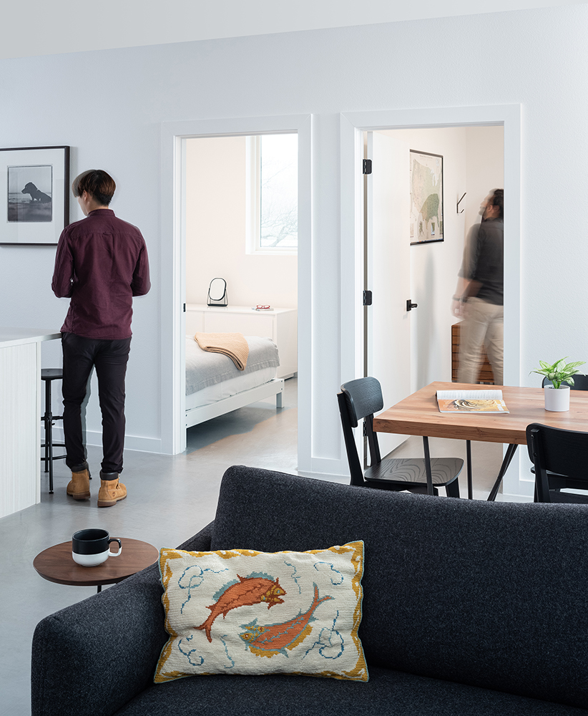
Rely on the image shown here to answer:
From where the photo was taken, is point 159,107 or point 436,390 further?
point 159,107

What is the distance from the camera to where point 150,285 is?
14.2 ft

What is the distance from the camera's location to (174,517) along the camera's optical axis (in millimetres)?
3709

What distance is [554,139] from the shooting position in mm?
3812

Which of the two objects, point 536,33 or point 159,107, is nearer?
point 536,33

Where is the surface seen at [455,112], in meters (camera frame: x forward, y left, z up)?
(3.95, -0.87, 1.33)

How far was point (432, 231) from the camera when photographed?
18.6 feet

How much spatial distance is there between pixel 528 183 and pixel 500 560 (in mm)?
2839

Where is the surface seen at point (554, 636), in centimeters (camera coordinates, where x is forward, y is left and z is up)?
(146, -52, -56)

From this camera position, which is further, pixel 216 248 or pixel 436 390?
pixel 216 248

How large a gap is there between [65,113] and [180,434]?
2.32 metres

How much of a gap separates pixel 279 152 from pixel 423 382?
12.6 feet

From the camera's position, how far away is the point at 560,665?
1.45m

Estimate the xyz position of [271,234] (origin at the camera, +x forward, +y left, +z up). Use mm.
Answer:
(8320, 257, 1405)

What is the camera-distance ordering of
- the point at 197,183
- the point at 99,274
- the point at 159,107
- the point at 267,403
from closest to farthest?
1. the point at 99,274
2. the point at 159,107
3. the point at 267,403
4. the point at 197,183

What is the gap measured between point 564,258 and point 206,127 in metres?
2.29

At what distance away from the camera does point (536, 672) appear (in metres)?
1.46

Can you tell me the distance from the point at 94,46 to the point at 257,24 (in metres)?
0.07

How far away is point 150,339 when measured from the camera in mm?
4883

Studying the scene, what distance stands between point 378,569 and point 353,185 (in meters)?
3.02

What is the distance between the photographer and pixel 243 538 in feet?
5.68

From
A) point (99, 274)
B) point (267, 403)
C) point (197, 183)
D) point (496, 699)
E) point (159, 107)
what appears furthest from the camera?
point (197, 183)

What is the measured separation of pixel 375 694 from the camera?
4.80 feet
